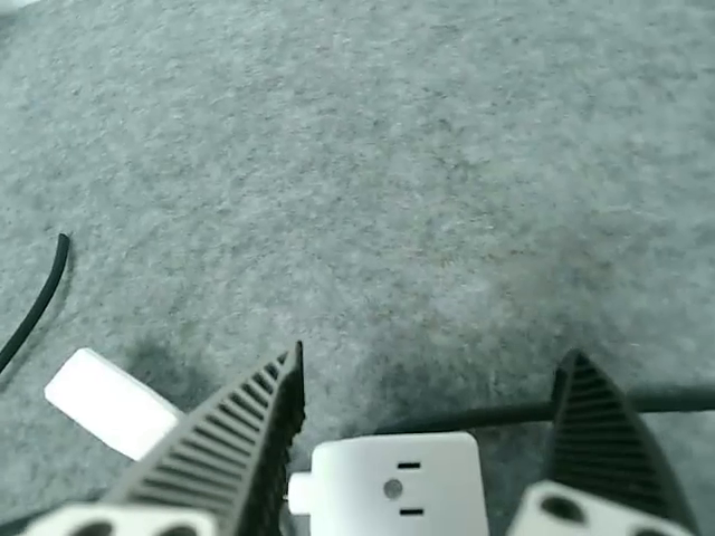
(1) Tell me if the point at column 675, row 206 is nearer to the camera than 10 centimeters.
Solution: No
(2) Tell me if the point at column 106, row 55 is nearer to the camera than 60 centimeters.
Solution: Yes
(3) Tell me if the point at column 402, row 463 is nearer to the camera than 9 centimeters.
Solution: No
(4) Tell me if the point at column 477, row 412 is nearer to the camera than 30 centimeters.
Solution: Yes
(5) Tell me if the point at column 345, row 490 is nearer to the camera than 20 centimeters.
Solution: Yes
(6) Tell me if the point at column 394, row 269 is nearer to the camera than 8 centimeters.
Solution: No
